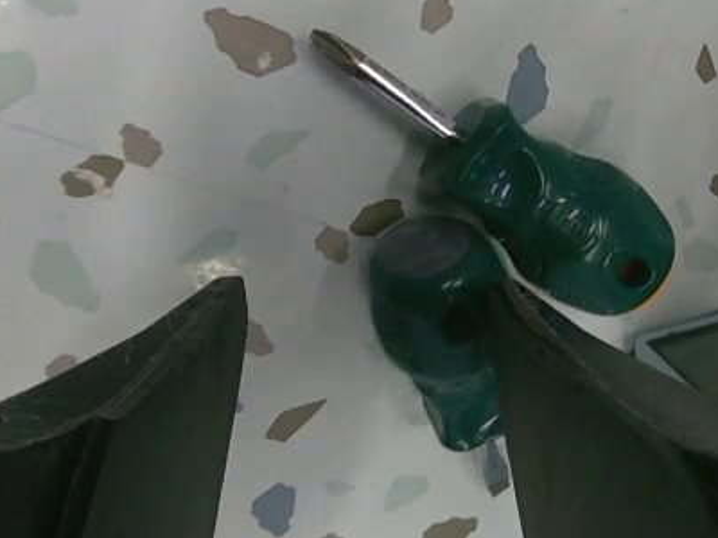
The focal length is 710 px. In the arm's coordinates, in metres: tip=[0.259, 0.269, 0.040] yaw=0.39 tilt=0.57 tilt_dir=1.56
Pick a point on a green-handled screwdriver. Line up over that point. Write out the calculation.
Green-handled screwdriver: at (580, 230)
Going straight down, the gripper lands at: (336, 240)
Gap right in the picture: about 0.048 m
Gap up in the picture: about 0.011 m
Picture right, in the arm's axes = (cos(yaw), sin(yaw)) = (cos(0.39), sin(0.39)) = (0.925, 0.380)
Picture up, in the arm's axes = (-sin(yaw), cos(yaw)) = (-0.380, 0.925)
Move = gap right * picture right + gap up * picture up = 0.048 * (0.925, 0.380) + 0.011 * (-0.380, 0.925) = (0.040, 0.028) m
Goal = tip + move = (0.259, 0.269) + (0.040, 0.028) = (0.299, 0.297) m
Distance to move = sqrt(0.040^2 + 0.028^2) = 0.049 m
Already lined up (within 0.02 m)? 0.049 >= 0.02, so no
